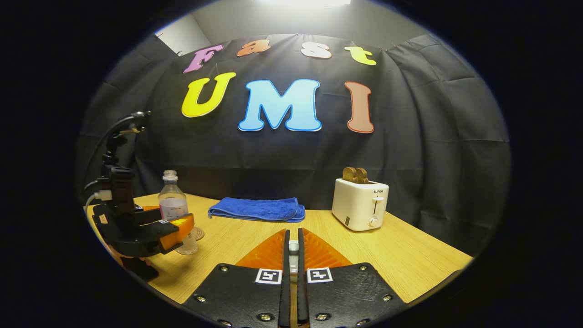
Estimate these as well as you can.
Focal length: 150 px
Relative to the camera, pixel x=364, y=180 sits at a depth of 430 millimeters.
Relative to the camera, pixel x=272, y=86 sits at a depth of 578 millimeters.
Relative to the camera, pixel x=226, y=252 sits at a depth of 251 millimeters.
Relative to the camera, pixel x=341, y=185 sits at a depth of 487 millimeters.
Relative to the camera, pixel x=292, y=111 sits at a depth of 577 millimeters.
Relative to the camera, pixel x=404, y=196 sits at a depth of 531 millimeters.
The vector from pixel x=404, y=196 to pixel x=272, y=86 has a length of 857 millimeters.
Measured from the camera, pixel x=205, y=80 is 567 millimeters away.
